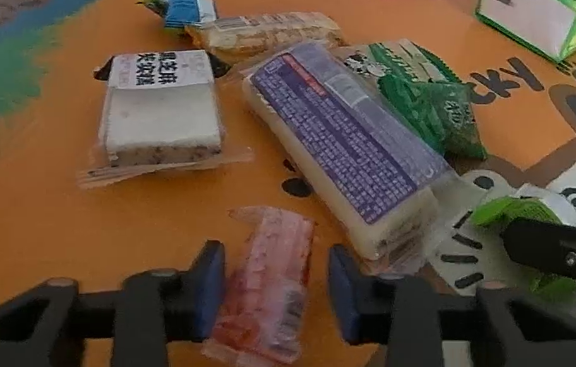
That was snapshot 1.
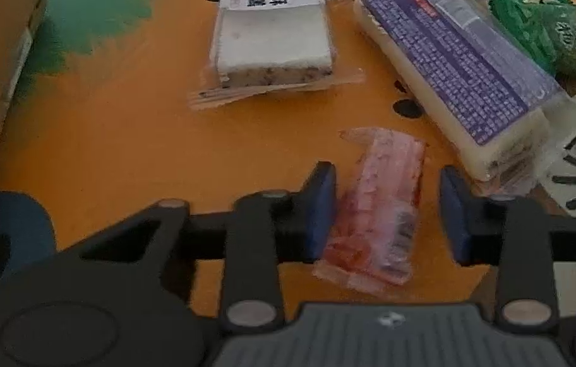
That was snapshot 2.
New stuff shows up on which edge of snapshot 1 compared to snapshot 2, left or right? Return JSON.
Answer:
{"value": "right"}
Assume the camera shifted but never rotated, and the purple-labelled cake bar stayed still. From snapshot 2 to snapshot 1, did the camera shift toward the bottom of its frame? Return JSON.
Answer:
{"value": "no"}
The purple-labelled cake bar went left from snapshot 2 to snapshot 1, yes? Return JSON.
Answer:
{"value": "yes"}
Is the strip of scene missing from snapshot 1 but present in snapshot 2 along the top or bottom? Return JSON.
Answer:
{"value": "bottom"}
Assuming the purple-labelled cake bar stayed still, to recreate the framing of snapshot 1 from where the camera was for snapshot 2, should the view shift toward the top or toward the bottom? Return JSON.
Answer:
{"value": "toward the top"}
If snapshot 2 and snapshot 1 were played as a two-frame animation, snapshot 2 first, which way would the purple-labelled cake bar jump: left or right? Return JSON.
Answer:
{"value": "left"}
